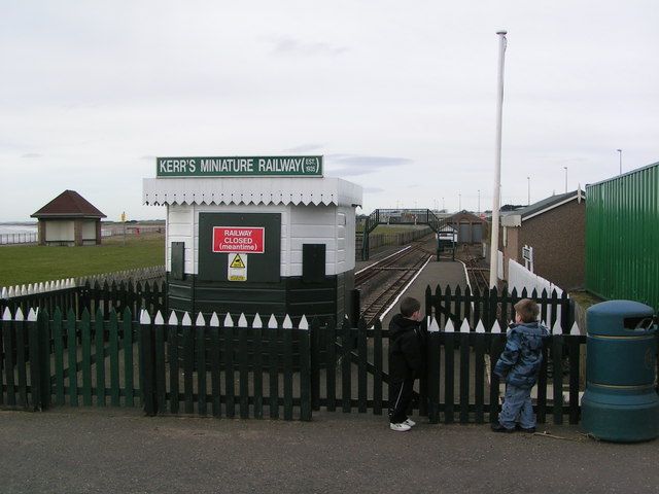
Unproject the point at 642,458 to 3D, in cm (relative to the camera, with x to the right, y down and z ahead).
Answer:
(273, 185, 561)

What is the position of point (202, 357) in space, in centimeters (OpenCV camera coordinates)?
(-138, 120, 695)

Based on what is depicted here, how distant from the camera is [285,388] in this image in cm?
675

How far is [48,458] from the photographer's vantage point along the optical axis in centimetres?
580

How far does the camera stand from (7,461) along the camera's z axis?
573 cm

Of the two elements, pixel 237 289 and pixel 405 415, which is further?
pixel 237 289

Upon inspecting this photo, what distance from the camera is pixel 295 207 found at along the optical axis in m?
9.16

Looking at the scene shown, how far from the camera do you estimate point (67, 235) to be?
181 feet

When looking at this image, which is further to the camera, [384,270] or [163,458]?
[384,270]

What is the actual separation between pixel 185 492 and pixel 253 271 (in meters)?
4.38

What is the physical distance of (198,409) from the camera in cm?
702

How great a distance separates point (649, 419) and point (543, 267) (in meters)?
18.0

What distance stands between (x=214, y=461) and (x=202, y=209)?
4.51 m

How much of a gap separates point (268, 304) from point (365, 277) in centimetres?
2307

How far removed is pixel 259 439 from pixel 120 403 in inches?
81.4

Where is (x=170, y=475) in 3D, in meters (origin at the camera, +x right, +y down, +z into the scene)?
(-1.33, 1.92, 5.38)

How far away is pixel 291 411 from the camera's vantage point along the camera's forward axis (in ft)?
22.3

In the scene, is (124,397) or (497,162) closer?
(124,397)

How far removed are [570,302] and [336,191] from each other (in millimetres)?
4551

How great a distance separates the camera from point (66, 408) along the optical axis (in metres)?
7.31

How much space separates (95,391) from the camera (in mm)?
7293

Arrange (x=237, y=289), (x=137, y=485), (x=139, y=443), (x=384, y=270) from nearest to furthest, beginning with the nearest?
(x=137, y=485) < (x=139, y=443) < (x=237, y=289) < (x=384, y=270)

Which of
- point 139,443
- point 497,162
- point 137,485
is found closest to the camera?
point 137,485
